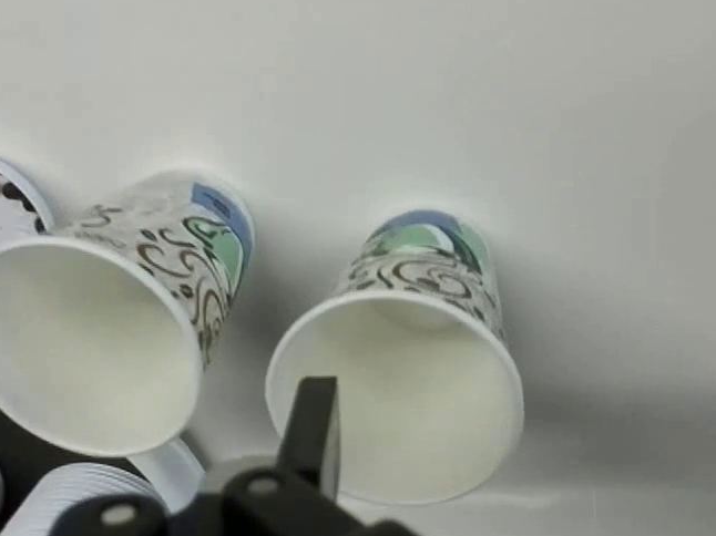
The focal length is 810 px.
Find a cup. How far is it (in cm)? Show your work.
Position in the image: (98, 299)
Opposite edges: (44, 439), (140, 183)
Size in pixels = sqrt((140 - 44)^2 + (439 - 183)^2) = 273 px
Actual size: about 10.8 cm
Depth = focal length * actual size / size in pixels = 810 * 10.8 / 273 = 32.0 cm
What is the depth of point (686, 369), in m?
0.386
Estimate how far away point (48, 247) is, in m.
0.271
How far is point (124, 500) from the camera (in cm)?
11.0
